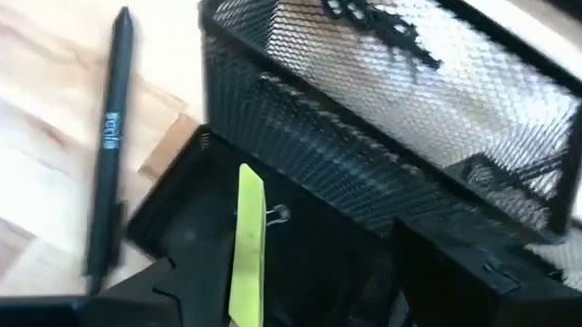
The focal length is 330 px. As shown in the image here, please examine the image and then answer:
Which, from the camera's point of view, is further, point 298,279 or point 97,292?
point 298,279

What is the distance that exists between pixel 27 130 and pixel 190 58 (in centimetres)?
8.7

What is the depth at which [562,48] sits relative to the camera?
10.63 inches

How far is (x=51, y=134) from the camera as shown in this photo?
0.16 meters

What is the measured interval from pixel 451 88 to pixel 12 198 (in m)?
0.23

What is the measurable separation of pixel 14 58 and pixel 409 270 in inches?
7.96

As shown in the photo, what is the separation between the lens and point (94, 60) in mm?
174

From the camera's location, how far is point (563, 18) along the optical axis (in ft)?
0.93

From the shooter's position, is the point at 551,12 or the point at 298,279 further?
the point at 551,12

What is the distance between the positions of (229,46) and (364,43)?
0.445ft

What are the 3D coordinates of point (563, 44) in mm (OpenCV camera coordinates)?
(220, -96, 271)

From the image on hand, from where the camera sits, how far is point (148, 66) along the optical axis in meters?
0.18

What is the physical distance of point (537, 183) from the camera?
9.6cm

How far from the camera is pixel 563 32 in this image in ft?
0.91

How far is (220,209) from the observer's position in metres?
0.16

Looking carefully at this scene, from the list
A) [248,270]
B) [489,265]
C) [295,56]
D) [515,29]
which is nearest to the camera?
[489,265]

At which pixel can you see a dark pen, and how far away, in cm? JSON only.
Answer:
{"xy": [109, 148], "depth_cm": 15.4}

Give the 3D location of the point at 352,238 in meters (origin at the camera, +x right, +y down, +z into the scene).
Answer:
(0.032, 0.039, 0.174)
